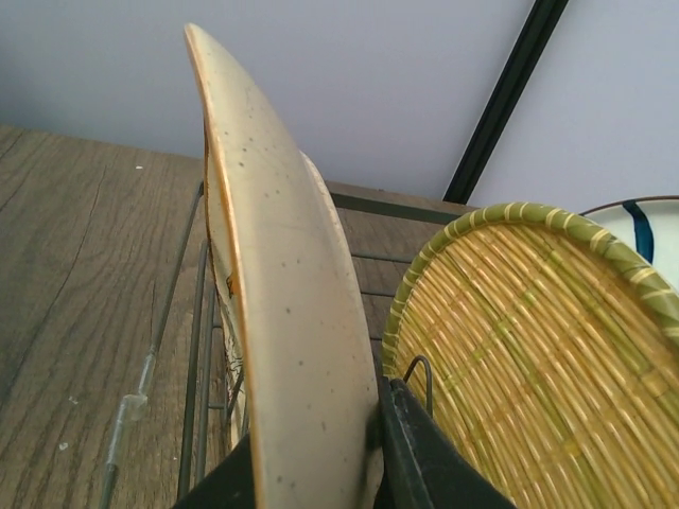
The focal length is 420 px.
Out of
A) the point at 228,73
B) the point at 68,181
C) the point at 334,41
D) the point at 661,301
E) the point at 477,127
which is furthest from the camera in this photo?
the point at 477,127

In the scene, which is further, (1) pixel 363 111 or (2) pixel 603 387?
(1) pixel 363 111

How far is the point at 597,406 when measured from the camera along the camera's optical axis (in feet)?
0.460

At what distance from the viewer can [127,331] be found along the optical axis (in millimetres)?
270

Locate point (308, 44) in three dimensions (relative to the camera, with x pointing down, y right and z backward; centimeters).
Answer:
(-27.2, -3.8, -53.1)

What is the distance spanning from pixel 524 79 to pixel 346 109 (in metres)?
0.265

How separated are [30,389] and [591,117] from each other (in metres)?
0.598

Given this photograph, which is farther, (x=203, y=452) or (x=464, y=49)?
(x=464, y=49)

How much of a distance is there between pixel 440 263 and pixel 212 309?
0.540ft

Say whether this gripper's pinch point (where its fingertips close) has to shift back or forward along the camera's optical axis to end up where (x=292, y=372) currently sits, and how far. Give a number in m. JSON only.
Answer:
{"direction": "back", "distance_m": 0.033}

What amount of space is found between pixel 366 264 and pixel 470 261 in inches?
8.69

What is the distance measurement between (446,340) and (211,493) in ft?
0.587

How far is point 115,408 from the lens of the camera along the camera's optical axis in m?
0.225

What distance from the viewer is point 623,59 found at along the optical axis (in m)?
0.465

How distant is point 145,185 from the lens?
426mm

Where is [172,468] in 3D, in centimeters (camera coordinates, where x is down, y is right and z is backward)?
(10.9, -8.4, -20.8)

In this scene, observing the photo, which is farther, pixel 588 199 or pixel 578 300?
pixel 588 199

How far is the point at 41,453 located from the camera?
197 mm

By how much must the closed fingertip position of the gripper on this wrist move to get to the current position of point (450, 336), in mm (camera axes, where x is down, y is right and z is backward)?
(8, 56, -117)

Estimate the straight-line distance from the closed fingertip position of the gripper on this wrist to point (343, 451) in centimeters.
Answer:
2.6

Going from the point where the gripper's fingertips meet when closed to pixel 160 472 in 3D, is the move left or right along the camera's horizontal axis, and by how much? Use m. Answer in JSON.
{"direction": "left", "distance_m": 0.090}

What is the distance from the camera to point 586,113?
1.650ft

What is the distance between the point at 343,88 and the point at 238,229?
0.558 meters

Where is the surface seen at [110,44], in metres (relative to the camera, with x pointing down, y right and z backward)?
(-0.248, -0.267, -0.482)

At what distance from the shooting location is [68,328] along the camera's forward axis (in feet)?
0.849

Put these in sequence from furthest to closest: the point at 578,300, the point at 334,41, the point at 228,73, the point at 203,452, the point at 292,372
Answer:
the point at 334,41 → the point at 203,452 → the point at 578,300 → the point at 228,73 → the point at 292,372

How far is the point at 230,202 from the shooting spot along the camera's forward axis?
65 millimetres
